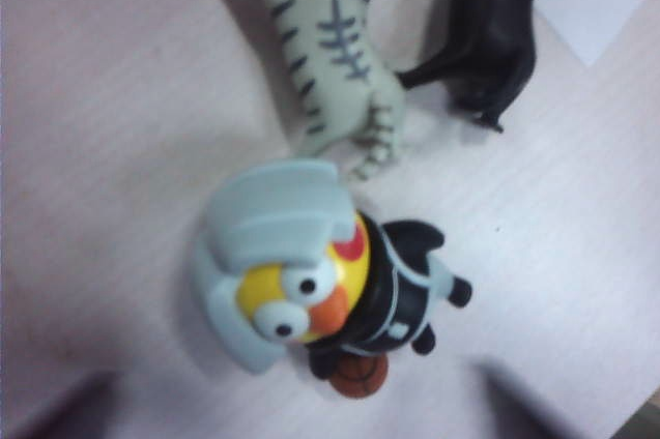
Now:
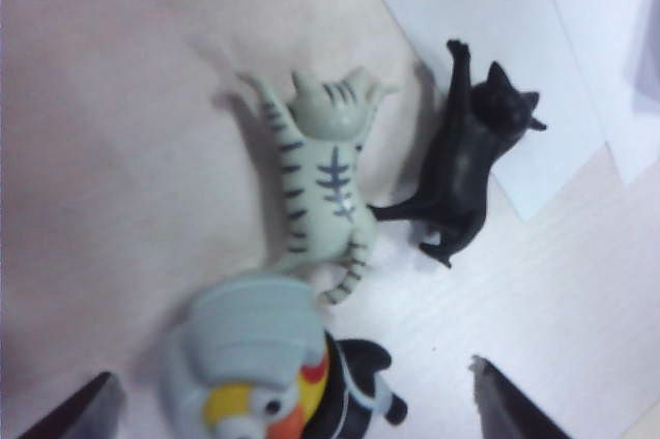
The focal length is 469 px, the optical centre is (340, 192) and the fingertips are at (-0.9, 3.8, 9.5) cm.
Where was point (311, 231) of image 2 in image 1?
[324, 103]
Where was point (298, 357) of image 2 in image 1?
[325, 230]
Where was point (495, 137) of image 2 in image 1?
out of view
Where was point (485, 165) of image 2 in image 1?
out of view
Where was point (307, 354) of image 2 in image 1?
[335, 226]
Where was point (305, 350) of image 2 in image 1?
[332, 223]
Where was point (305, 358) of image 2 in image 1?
[333, 231]
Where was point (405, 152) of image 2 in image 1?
[428, 5]
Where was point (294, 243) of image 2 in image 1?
[309, 123]
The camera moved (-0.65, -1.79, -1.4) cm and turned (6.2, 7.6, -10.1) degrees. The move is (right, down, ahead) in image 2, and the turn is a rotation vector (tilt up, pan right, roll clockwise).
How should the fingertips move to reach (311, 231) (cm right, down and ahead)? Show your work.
Same point in image 1: (324, 103)
Lens distortion: small
With the camera's turn undone = (324, 103) rotated by (-6.2, -7.6, 10.1) degrees = (273, 147)
Disparity in y = 147 - 231 = -84 px
Pixels from centre = 147 - 192 = -45 px
Depth = (focal length * move down - pixels from centre * move ahead) / disparity = (469 * (-1.79) - (-45) * (-1.4)) / (-84) = (-839.51 - 63) / (-84) = -902.51 / (-84) = 10.7 cm
Right of the camera = (x - centre x) * depth / focal length = (311 - 340) * 10.7 / 469 = -0.7 cm
Down from the camera = (y - centre y) * depth / focal length = (231 - 192) * 10.7 / 469 = 0.9 cm
From the fingertips = (right, down, depth) - fingertips = (-0.7, 0.9, 10.7) - (-0.9, 3.8, 9.5) = (0.2, -2.9, 1.2) cm
Between the fingers? no
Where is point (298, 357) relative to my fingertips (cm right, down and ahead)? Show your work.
Same point in image 1: (325, 230)
Lens distortion: small
With the camera's turn undone = (325, 230) rotated by (-6.2, -7.6, 10.1) degrees = (250, 274)
Disparity in y = 274 - 357 = -83 px
Pixels from centre = 274 - 192 = 82 px
Depth = (focal length * move down - pixels from centre * move ahead) / disparity = (469 * (-1.79) - 82 * (-1.4)) / (-83) = (-839.51 - (-114.8)) / (-83) = -724.71 / (-83) = 8.7 cm
Right of the camera = (x - centre x) * depth / focal length = (298 - 340) * 8.7 / 469 = -0.8 cm
Down from the camera = (y - centre y) * depth / focal length = (357 - 192) * 8.7 / 469 = 3.1 cm
From the fingertips = (right, down, depth) - fingertips = (-0.8, 3.1, 8.7) - (-0.9, 3.8, 9.5) = (0.1, -0.7, -0.8) cm
Between the fingers? maybe
